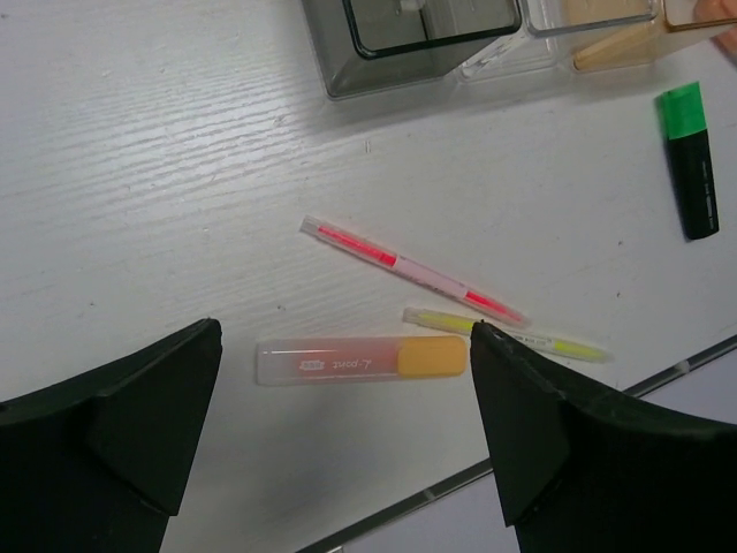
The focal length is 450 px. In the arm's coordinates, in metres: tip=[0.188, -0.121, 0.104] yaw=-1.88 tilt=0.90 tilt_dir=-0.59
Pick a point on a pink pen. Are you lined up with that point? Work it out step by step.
Pink pen: pixel (336, 236)
Where the gripper would land if lowered straight down: (290, 306)
Error right in the image: about 0.024 m
Error up in the image: about 0.037 m
Image right, in the arm's axes = (cos(yaw), sin(yaw)) = (cos(-1.88), sin(-1.88)) = (-0.304, -0.953)
Image up, in the arm's axes = (-sin(yaw), cos(yaw)) = (0.953, -0.304)
Move = error right * image right + error up * image up = 0.024 * (-0.304, -0.953) + 0.037 * (0.953, -0.304) = (0.028, -0.034) m
New position = tip + move = (0.188, -0.121) + (0.028, -0.034) = (0.216, -0.155) m
Distance to move = sqrt(0.028^2 + (-0.034)^2) = 0.044 m
Lined up (within 0.02 m)? 0.044 >= 0.02, so no
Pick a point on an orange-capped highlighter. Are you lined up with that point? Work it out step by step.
Orange-capped highlighter: pixel (303, 360)
Where the gripper would land if lowered straight down: (290, 306)
Error right in the image: about 0.006 m
Error up in the image: about -0.029 m
Image right, in the arm's axes = (cos(yaw), sin(yaw)) = (cos(-1.88), sin(-1.88)) = (-0.304, -0.953)
Image up, in the arm's axes = (-sin(yaw), cos(yaw)) = (0.953, -0.304)
Move = error right * image right + error up * image up = 0.006 * (-0.304, -0.953) + (-0.029) * (0.953, -0.304) = (-0.029, 0.003) m
New position = tip + move = (0.188, -0.121) + (-0.029, 0.003) = (0.159, -0.118) m
Distance to move = sqrt((-0.029)^2 + 0.003^2) = 0.029 m
Lined up (within 0.02 m)? 0.029 >= 0.02, so no
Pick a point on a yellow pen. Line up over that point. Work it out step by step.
Yellow pen: pixel (431, 319)
Where the gripper would land if lowered straight down: (290, 306)
Error right in the image: about 0.082 m
Error up in the image: about -0.010 m
Image right, in the arm's axes = (cos(yaw), sin(yaw)) = (cos(-1.88), sin(-1.88)) = (-0.304, -0.953)
Image up, in the arm's axes = (-sin(yaw), cos(yaw)) = (0.953, -0.304)
Move = error right * image right + error up * image up = 0.082 * (-0.304, -0.953) + (-0.010) * (0.953, -0.304) = (-0.034, -0.075) m
New position = tip + move = (0.188, -0.121) + (-0.034, -0.075) = (0.154, -0.196) m
Distance to move = sqrt((-0.034)^2 + (-0.075)^2) = 0.082 m
Lined up before moving (within 0.02 m)? 0.082 >= 0.02, so no
